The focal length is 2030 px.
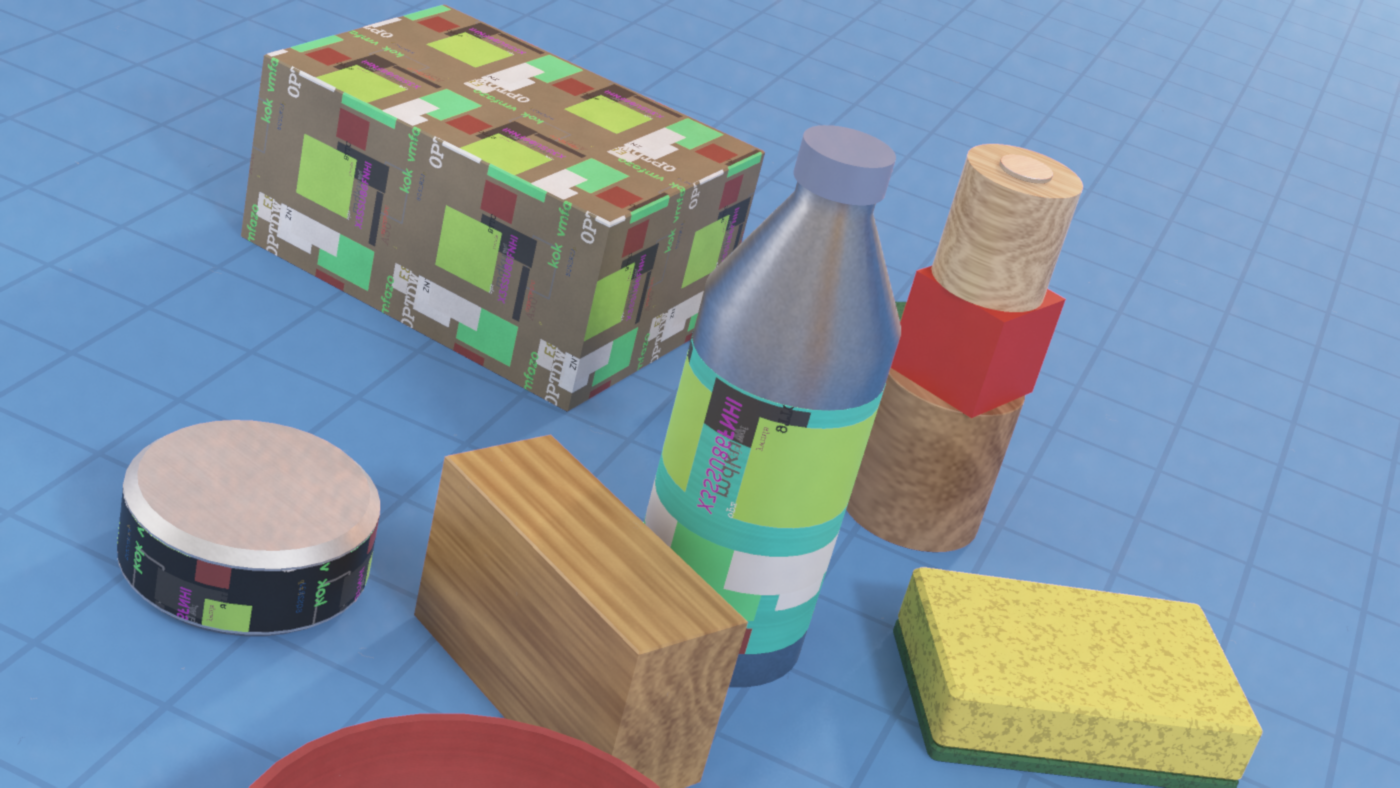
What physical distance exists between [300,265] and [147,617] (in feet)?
0.842

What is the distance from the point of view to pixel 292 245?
885 mm

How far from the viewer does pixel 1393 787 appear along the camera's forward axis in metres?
0.741

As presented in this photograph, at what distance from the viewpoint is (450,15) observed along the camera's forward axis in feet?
3.095

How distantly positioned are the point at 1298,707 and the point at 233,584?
400 millimetres

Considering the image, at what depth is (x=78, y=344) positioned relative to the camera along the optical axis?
795mm

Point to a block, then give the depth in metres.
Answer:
(576, 610), 0.619 metres

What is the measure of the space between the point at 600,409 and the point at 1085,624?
0.226 metres

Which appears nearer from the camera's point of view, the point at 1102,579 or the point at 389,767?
the point at 389,767

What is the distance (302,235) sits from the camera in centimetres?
87.9

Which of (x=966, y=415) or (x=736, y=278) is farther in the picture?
(x=966, y=415)

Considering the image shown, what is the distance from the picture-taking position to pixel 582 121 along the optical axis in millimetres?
871

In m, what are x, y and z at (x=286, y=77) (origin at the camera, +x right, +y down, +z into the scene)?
(-0.174, -0.133, 0.854)

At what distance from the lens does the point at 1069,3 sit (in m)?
1.493

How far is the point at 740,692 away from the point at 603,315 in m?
0.189

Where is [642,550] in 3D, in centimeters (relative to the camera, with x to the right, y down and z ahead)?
(-1.8, 5.0, 64.3)

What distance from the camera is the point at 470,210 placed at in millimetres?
826

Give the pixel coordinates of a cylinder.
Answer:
(1005, 231)

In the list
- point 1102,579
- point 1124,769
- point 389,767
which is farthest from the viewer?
point 1102,579
